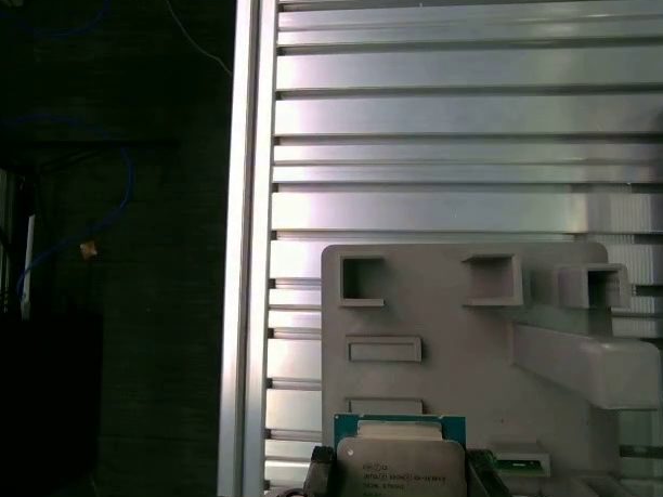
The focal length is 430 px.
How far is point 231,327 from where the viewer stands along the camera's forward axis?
0.340 metres

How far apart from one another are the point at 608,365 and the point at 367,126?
24.1 centimetres

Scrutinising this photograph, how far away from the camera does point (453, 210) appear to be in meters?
0.344

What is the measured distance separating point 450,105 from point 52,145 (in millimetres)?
1407

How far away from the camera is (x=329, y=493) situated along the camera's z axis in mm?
135

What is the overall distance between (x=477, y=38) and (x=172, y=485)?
1.393 metres

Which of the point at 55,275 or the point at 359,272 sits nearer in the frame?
the point at 359,272

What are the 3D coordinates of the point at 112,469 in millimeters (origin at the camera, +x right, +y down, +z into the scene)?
(-663, 668, 1263)

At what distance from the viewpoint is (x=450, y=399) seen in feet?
1.089

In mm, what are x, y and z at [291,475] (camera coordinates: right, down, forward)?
(-31, 181, 336)

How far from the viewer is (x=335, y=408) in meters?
0.328

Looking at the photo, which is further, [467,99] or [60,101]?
[60,101]

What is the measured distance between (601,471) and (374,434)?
27.0cm

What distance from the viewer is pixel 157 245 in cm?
130.9

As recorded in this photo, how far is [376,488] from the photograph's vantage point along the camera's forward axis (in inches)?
5.81

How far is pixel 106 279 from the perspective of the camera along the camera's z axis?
4.289 feet

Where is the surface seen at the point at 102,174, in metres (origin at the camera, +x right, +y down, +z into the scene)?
(-0.717, -0.231, 1.336)

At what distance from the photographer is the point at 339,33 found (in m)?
0.362

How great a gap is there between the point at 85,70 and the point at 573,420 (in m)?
1.602

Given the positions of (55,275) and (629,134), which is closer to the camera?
(629,134)

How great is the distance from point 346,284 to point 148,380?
1158 millimetres
